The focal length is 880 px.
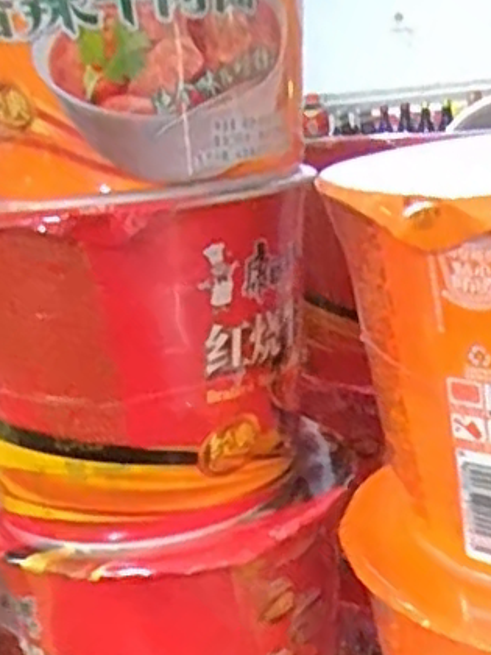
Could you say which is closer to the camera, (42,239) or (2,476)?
(42,239)

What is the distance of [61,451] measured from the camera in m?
0.261

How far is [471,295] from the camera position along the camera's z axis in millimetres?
203

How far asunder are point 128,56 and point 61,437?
109 millimetres

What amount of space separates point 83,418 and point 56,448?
0.47 inches

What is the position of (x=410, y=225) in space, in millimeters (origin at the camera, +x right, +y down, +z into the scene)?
(38, -23, 200)

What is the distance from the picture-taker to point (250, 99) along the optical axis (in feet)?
0.846

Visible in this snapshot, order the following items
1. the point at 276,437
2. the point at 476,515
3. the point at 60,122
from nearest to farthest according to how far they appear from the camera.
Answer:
the point at 476,515 < the point at 60,122 < the point at 276,437

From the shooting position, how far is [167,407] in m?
0.261

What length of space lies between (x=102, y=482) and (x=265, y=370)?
0.059 m

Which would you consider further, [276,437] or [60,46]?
[276,437]

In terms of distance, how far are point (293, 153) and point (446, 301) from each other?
0.104 meters

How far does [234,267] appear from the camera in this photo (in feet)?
0.835

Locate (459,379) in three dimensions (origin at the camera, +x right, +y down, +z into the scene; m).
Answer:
(0.052, 0.013, 0.214)

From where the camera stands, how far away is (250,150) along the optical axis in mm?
262

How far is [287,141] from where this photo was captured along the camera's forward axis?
0.284 metres

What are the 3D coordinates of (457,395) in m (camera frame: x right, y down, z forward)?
(0.052, 0.017, 0.216)

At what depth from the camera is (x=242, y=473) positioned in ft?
0.911

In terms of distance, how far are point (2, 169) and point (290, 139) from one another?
0.092 meters

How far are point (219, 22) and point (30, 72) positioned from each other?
0.056 meters

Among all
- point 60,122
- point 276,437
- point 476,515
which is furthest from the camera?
point 276,437

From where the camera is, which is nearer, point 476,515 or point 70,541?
point 476,515

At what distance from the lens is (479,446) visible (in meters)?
0.217
